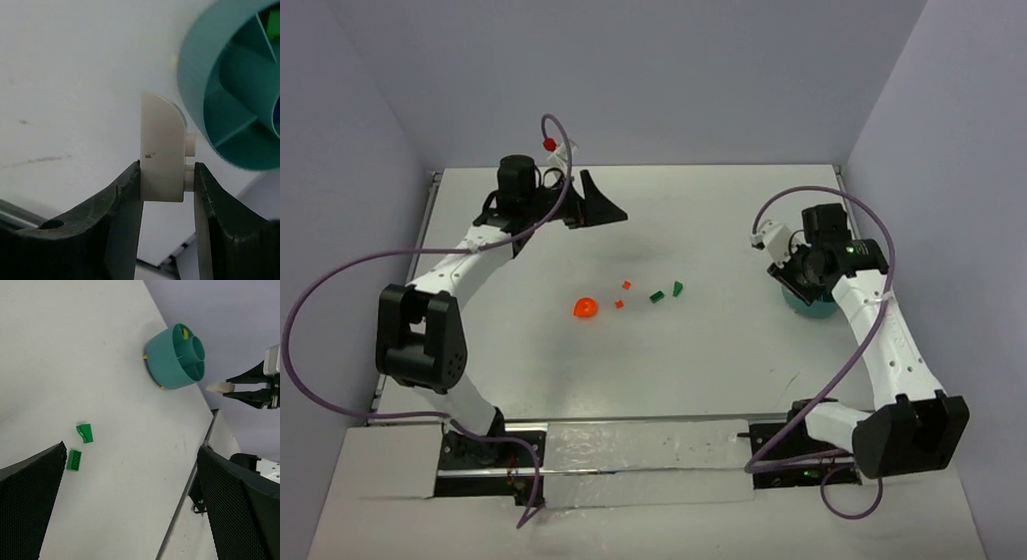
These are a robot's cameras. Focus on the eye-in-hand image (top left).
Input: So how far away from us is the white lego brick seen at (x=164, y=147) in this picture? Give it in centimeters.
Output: 13.0 centimeters
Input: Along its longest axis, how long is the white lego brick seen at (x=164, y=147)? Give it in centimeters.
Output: 4.4 centimeters
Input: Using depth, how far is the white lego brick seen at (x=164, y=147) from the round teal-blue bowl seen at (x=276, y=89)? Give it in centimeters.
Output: 11.0 centimeters
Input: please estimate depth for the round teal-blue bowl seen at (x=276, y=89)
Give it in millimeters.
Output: 204 millimeters
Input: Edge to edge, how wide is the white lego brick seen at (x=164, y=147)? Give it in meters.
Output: 0.024 meters
